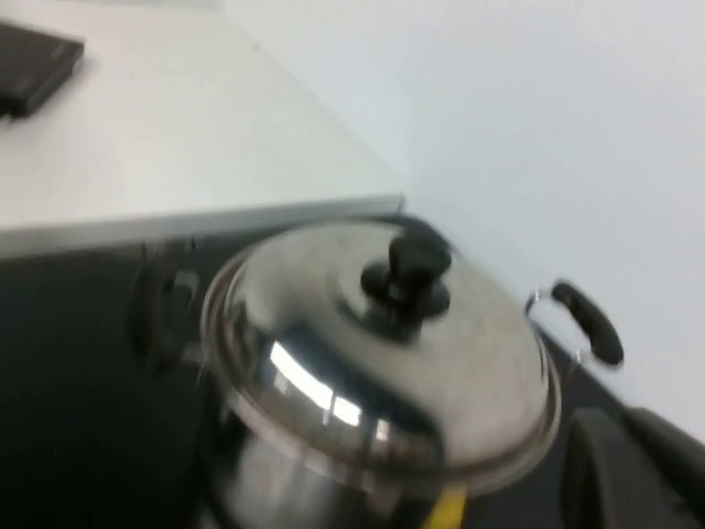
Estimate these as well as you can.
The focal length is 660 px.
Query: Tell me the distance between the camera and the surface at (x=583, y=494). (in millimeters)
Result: 104
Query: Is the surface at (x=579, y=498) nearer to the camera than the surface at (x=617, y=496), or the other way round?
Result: surface at (x=617, y=496)
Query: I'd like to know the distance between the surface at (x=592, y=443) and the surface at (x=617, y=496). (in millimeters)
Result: 16
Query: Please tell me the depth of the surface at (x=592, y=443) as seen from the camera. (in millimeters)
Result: 100
